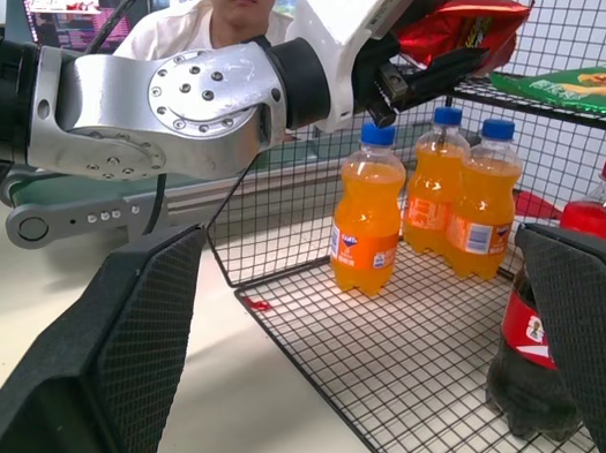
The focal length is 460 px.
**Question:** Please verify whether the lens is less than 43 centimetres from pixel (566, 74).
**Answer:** yes

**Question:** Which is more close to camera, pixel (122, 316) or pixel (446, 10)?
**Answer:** Going with pixel (122, 316).

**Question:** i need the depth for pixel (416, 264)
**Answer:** That's 49.0 centimetres.

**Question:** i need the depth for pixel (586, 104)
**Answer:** Looks like 20.3 centimetres.

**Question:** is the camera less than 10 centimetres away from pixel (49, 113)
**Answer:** no

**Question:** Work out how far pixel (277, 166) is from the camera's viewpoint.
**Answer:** About 53.9 centimetres from the camera.

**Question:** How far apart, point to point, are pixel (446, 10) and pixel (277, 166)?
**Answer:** Approximately 31.0 centimetres.

